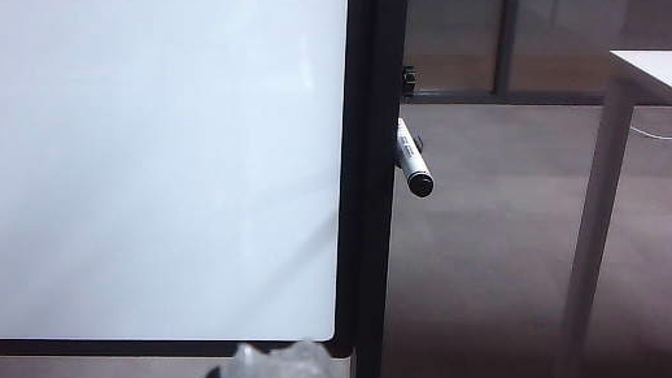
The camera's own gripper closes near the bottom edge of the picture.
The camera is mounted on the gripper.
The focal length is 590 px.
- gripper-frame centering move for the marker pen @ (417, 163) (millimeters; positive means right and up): [91, -132]
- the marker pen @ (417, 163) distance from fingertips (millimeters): 312
